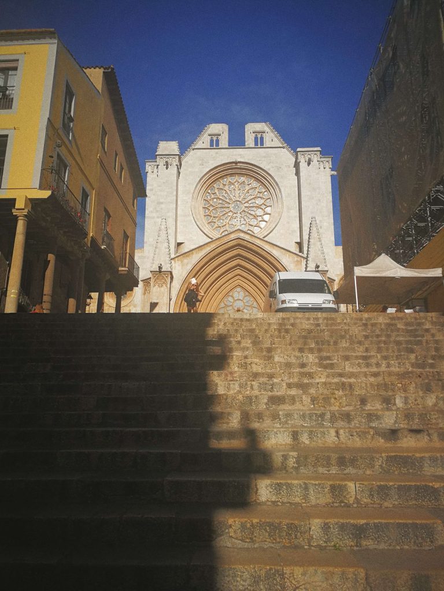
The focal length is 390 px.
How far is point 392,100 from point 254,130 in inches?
553

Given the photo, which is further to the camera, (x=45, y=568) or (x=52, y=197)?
(x=52, y=197)

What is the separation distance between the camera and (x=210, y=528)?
297cm

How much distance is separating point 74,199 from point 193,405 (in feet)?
37.7

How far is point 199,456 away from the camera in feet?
12.1

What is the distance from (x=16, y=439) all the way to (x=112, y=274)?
14.4 meters

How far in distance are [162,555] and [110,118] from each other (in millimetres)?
19570

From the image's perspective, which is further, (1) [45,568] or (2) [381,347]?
(2) [381,347]

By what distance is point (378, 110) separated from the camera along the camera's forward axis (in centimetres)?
1678

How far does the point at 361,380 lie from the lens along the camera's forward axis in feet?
17.7

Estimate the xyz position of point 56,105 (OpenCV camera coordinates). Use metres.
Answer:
(-5.51, -6.34, 12.86)

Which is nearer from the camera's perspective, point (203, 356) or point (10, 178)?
point (203, 356)

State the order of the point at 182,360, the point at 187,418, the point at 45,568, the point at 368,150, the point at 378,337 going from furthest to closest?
the point at 368,150
the point at 378,337
the point at 182,360
the point at 187,418
the point at 45,568

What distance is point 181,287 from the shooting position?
20531mm

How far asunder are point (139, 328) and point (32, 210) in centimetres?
601

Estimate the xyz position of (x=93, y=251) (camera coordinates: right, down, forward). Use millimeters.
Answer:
(-5212, -1768, 15602)

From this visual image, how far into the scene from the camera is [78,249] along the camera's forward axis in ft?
46.9

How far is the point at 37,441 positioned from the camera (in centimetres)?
416

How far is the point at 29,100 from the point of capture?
40.8 ft

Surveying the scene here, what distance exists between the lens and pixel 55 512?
10.00 feet

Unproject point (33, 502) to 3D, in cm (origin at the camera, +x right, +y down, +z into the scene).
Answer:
(-163, 179, 333)

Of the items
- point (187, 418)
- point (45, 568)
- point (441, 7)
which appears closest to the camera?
point (45, 568)

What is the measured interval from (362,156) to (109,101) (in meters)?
12.7
